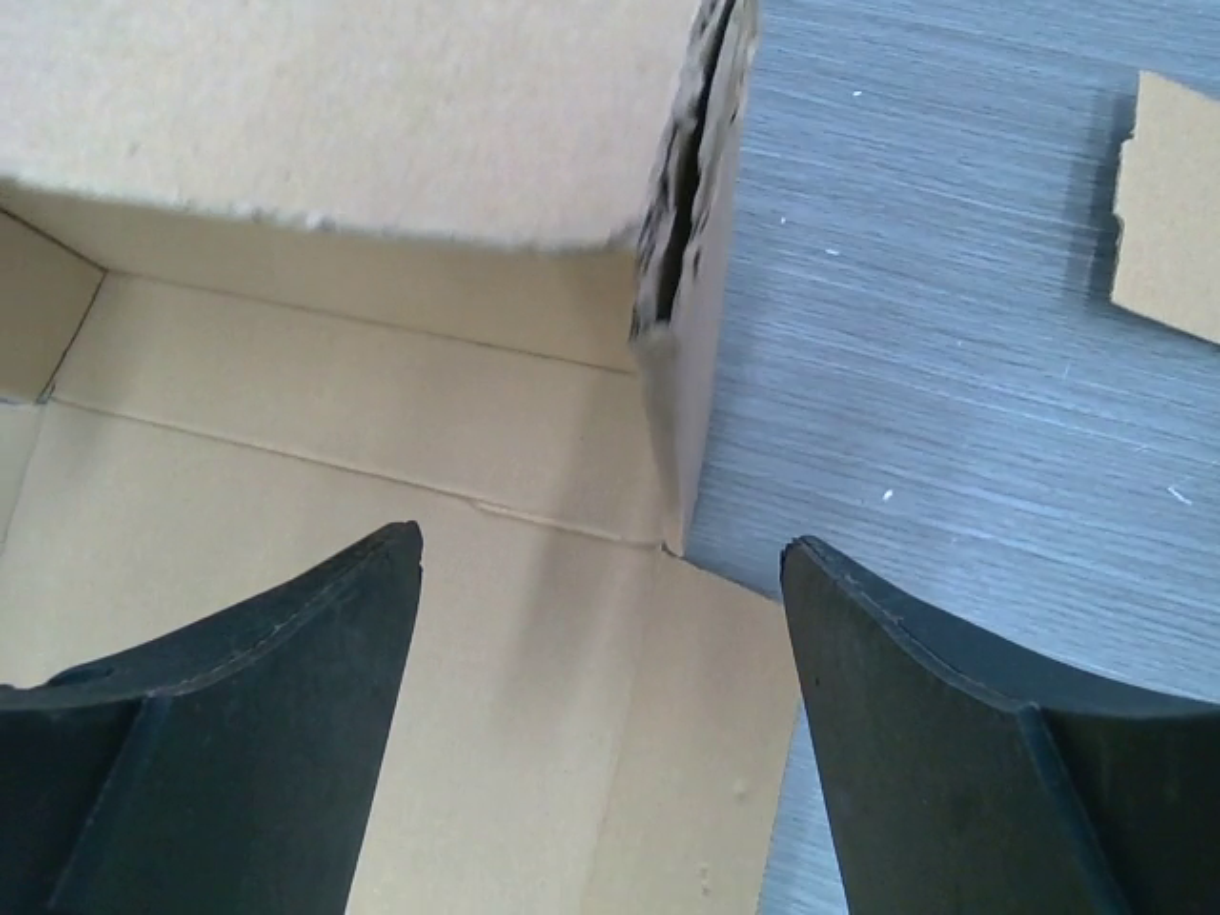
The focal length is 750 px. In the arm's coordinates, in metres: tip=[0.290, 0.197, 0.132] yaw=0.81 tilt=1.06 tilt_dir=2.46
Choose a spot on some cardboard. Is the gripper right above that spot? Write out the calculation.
Cardboard: at (1167, 201)
Spot straight below the gripper: (648, 566)
Error right in the image ≈ 0.175 m
Error up in the image ≈ 0.119 m
Image right, in the arm's axes = (cos(yaw), sin(yaw)) = (cos(0.81), sin(0.81)) = (0.689, 0.724)
Image up, in the arm's axes = (-sin(yaw), cos(yaw)) = (-0.724, 0.689)
Move = error right * image right + error up * image up = 0.175 * (0.689, 0.724) + 0.119 * (-0.724, 0.689) = (0.034, 0.209) m
Target = tip + move = (0.290, 0.197) + (0.034, 0.209) = (0.324, 0.406) m
Distance to move = sqrt(0.034^2 + 0.209^2) = 0.212 m
Lined up (within 0.02 m)? 0.212 >= 0.02, so no
